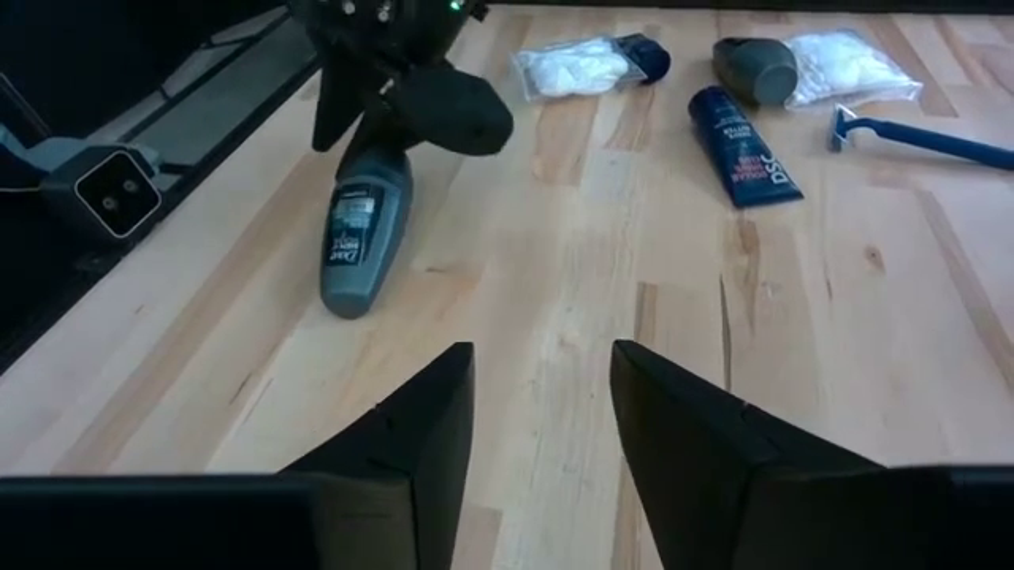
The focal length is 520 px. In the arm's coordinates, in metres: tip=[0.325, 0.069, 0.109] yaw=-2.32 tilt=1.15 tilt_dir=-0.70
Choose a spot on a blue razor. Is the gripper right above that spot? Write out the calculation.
Blue razor: at (979, 152)
Where the gripper would land: (566, 555)
Error right in the picture: about 0.288 m
Error up in the picture: about 0.231 m
Picture right, in the arm's axes = (cos(yaw), sin(yaw)) = (cos(-2.32), sin(-2.32)) = (-0.681, -0.732)
Picture up, in the arm's axes = (-sin(yaw), cos(yaw)) = (0.732, -0.681)
Move = error right * picture right + error up * picture up = 0.288 * (-0.681, -0.732) + 0.231 * (0.732, -0.681) = (-0.027, -0.368) m
Target = tip + move = (0.325, 0.069) + (-0.027, -0.368) = (0.298, -0.299) m
Length of the move = sqrt((-0.027)^2 + (-0.368)^2) = 0.369 m
Lined up (within 0.02 m)? 0.369 >= 0.02, so no
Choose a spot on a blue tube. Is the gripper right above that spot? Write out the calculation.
Blue tube: at (758, 184)
Where the gripper would land: (566, 555)
Error right in the picture: about 0.138 m
Error up in the picture: about 0.209 m
Picture right, in the arm's axes = (cos(yaw), sin(yaw)) = (cos(-2.32), sin(-2.32)) = (-0.681, -0.732)
Picture up, in the arm's axes = (-sin(yaw), cos(yaw)) = (0.732, -0.681)
Move = error right * picture right + error up * picture up = 0.138 * (-0.681, -0.732) + 0.209 * (0.732, -0.681) = (0.059, -0.243) m
Target = tip + move = (0.325, 0.069) + (0.059, -0.243) = (0.384, -0.174) m
Length of the move = sqrt(0.059^2 + (-0.243)^2) = 0.250 m
Lined up (within 0.02 m)? 0.250 >= 0.02, so no
